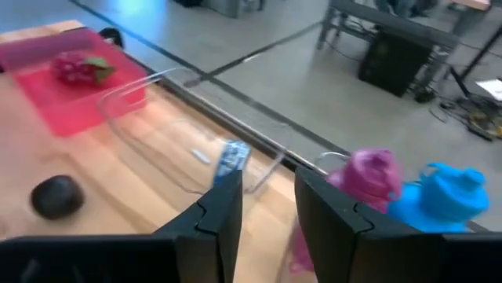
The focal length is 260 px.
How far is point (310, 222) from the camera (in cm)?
8.7
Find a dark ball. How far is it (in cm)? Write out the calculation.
Pixel: (56, 195)
Endpoints: (47, 179), (66, 216)
Apparent size = √((66 - 47)² + (216 - 179)²) = 42 px
True size ≈ 5.2 cm
Distance from the camera = focal length · true size / apparent size = 260 · 5.2 / 42 = 32.2 cm
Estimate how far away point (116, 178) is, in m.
0.395
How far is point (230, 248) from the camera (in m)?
0.077
